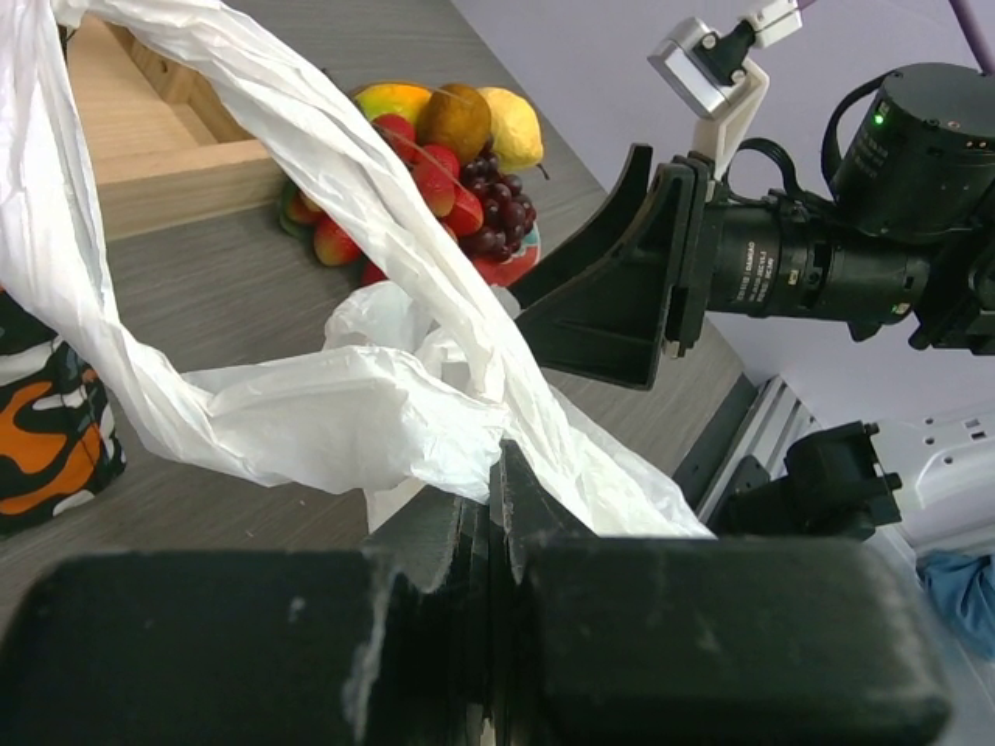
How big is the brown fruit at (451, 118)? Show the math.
Real span ≈ 5.2 cm
Edge pixels: (427, 106), (486, 136)
Span in the image = √((486 - 427)² + (136 - 106)²) = 66 px
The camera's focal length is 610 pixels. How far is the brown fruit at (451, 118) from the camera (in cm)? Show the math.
Depth = focal length × real span / span in the image = 610 × 5.2 / 66 = 48.1 cm
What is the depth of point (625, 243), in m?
0.260
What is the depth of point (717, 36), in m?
0.258
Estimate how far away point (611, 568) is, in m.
0.034
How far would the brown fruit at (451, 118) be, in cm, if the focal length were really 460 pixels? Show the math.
Depth = focal length × real span / span in the image = 460 × 5.2 / 66 = 36.2 cm
